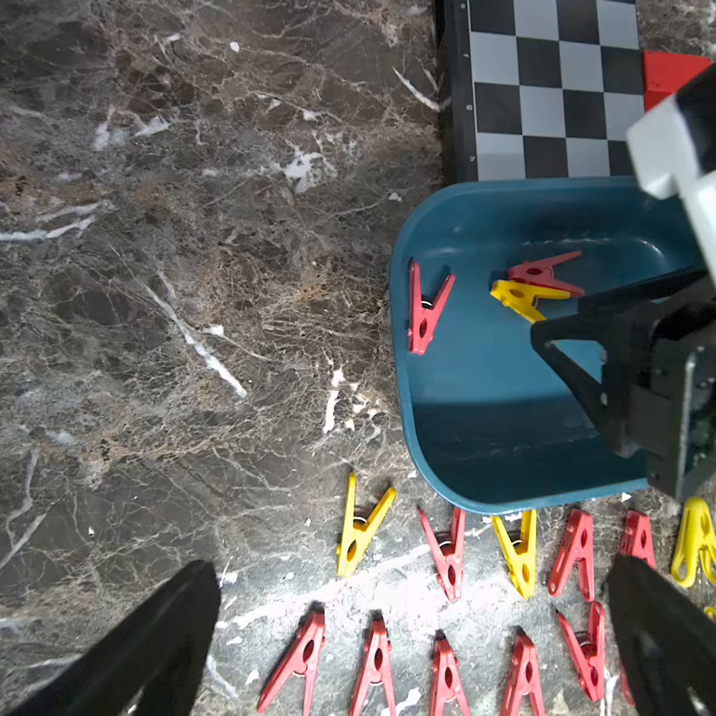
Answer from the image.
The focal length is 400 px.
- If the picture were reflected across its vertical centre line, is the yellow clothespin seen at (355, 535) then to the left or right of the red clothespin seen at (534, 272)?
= right
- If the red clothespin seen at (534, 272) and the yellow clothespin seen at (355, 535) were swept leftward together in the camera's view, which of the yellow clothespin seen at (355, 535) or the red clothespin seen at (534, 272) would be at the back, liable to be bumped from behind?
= the red clothespin
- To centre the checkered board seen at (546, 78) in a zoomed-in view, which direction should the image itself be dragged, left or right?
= left
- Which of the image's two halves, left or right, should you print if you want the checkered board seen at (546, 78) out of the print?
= left
